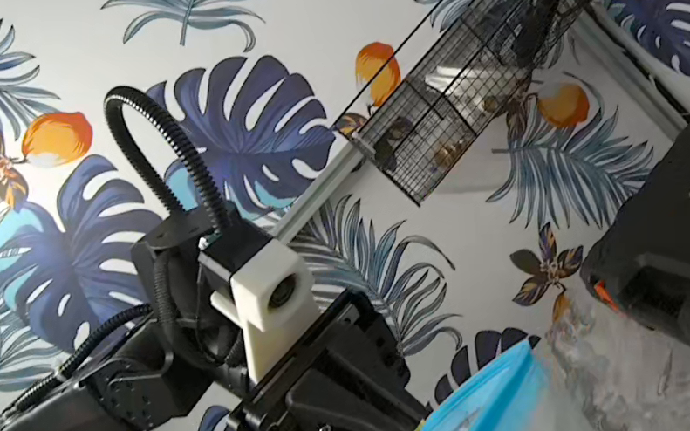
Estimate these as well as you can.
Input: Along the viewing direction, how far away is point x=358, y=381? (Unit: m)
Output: 0.344 m.
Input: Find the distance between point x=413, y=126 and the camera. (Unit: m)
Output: 0.815 m.
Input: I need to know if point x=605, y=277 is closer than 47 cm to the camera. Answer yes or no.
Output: No.
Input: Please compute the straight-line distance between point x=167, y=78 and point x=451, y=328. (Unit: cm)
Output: 53.0 cm.
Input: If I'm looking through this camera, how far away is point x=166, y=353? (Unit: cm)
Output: 45.5 cm.
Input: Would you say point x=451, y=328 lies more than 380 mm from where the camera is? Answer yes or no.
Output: Yes.
